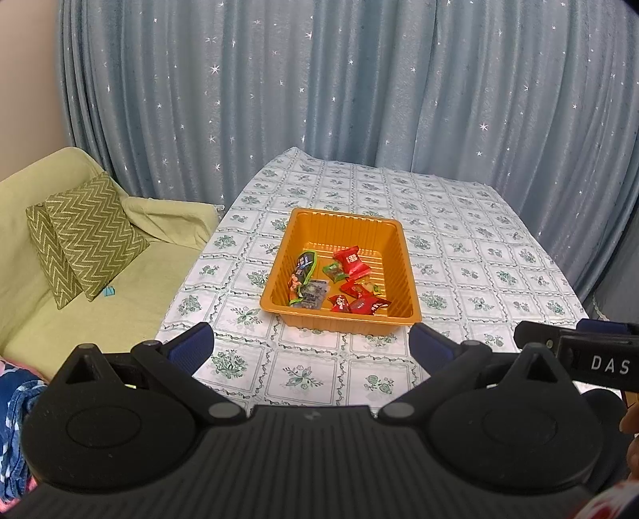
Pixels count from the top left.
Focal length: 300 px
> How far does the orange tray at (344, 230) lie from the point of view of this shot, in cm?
About 59.1 centimeters.
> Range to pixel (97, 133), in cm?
About 100.1 centimeters.
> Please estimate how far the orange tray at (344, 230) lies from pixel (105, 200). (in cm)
About 94.7 centimeters.
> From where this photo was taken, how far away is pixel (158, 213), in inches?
About 43.5 inches.
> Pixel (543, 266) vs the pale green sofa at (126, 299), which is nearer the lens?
Pixel (543, 266).
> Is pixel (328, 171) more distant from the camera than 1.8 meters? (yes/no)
No.
